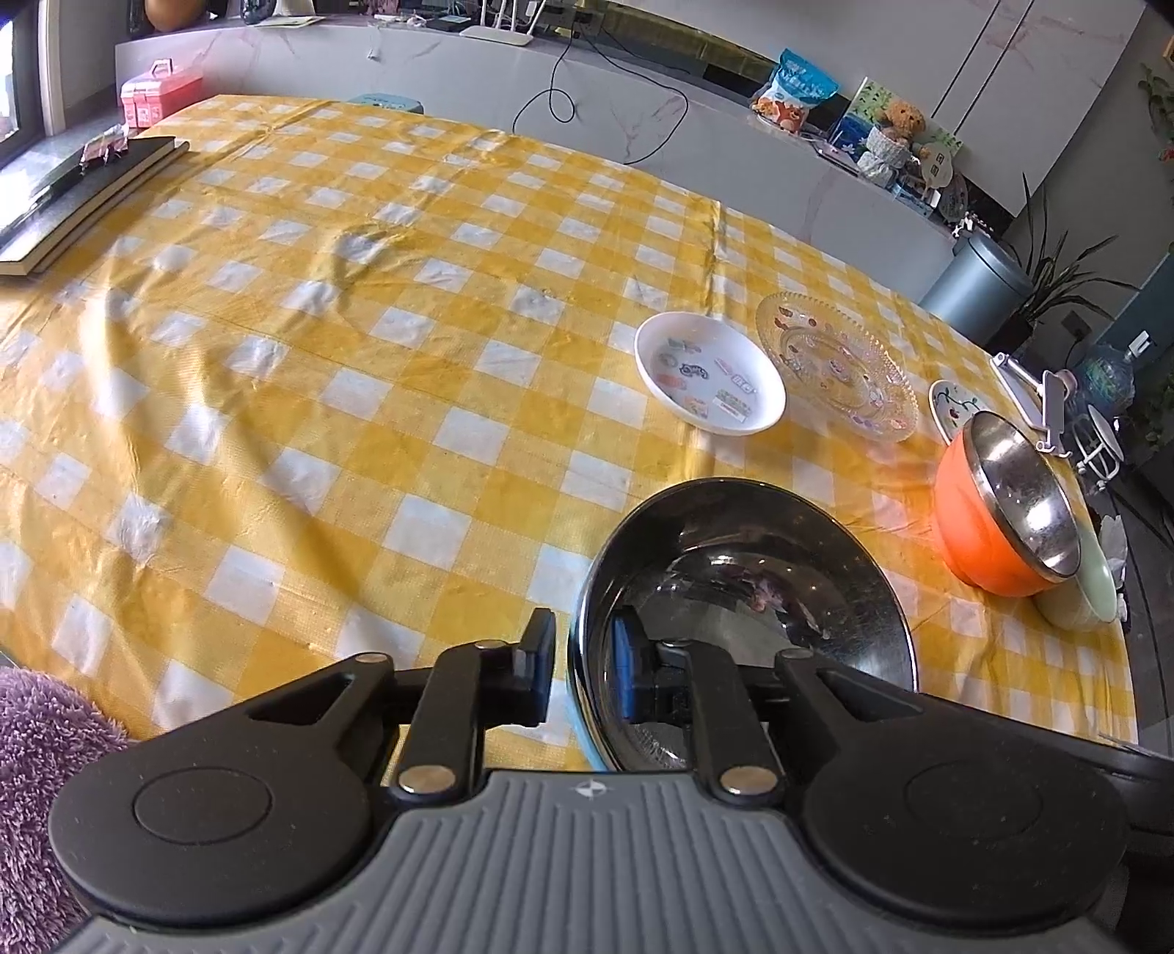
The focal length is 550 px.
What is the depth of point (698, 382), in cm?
30.5
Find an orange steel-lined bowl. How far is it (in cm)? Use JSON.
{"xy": [984, 529], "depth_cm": 24.3}
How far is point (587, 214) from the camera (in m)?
0.39
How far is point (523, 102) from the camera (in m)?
1.19
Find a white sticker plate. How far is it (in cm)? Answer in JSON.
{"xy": [709, 371], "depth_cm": 31.4}
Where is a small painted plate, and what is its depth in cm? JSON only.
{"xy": [954, 408], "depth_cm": 39.8}
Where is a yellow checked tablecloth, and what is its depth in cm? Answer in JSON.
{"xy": [367, 441], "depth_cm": 22.8}
